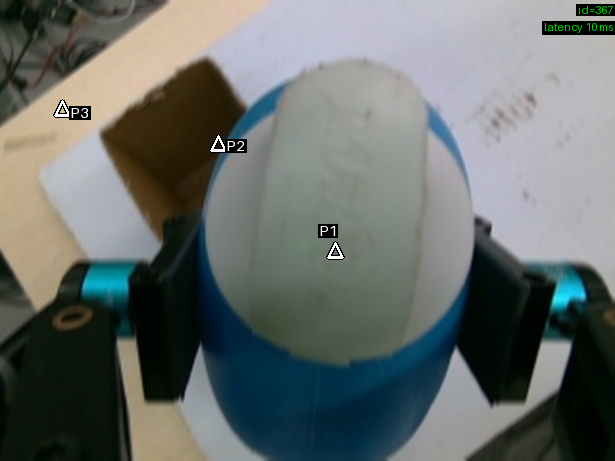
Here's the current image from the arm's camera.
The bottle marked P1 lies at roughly 65 mm from the camera.
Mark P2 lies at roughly 416 mm from the camera.
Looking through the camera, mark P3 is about 467 mm away.
